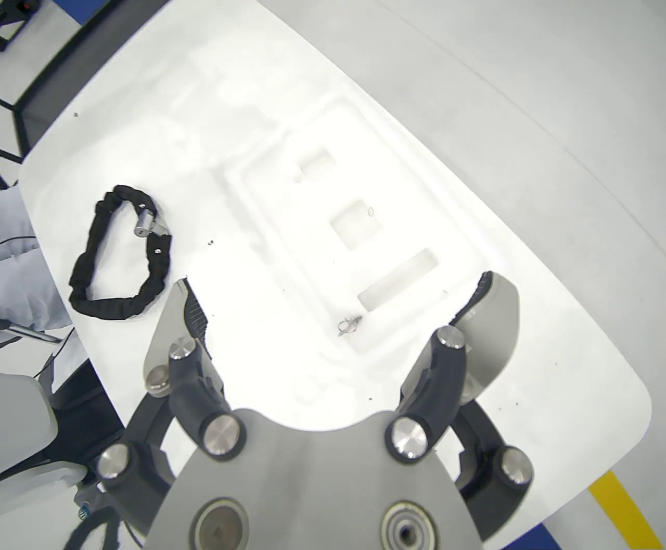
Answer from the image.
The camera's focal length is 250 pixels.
What distance is there between the point at (411, 103) and the point at (63, 391)?
A) 2134 millimeters
B) 1050 millimeters
C) 4338 millimeters
Answer: B
How much distance separates the camera from the point at (411, 103)?
A) 358 millimeters
B) 172 millimeters
Answer: A
i need the depth for the point at (573, 471)
A) 1717 millimeters
B) 252 millimeters
C) 906 millimeters
D) 478 millimeters
Answer: B
how far is the point at (232, 135) from the point at (325, 507) in real life
A) 447 millimeters
B) 904 millimeters
Answer: A
How far does the point at (353, 136) lie from the point of view of this shot?
A) 563 millimeters
B) 317 millimeters
Answer: B
Please compute the straight-line distance between the point at (573, 471) and the point at (353, 136).
A) 491 millimeters
B) 265 millimeters
Answer: A
Say how much deeper the point at (63, 391) sits than the point at (232, 135).
A) 351 millimeters
B) 146 millimeters
C) 226 millimeters
Answer: C
